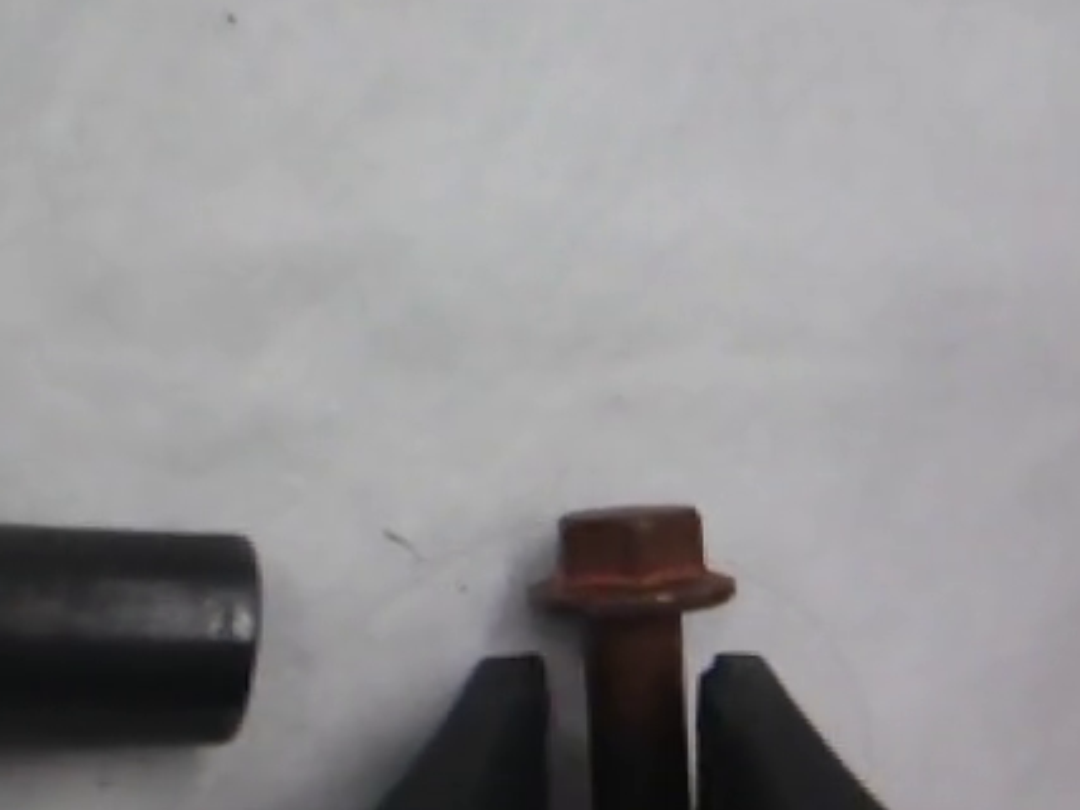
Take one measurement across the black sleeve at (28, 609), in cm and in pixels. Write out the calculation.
Real size ≈ 1.7 cm
Endpoints: (22, 750), (32, 527)
Apparent size = √((32 − 22)² + (750 − 527)²) = 223 px
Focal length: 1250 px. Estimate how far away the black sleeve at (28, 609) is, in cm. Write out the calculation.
Depth = focal length × real size ÷ apparent size = 1250 × 1.7 ÷ 223 = 9.5 cm
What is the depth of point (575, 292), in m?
0.130
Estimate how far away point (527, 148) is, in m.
0.130
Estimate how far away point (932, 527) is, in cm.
14.5
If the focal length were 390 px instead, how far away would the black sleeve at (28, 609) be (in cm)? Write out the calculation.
Depth = focal length × real size ÷ apparent size = 390 × 1.7 ÷ 223 = 3.0 cm
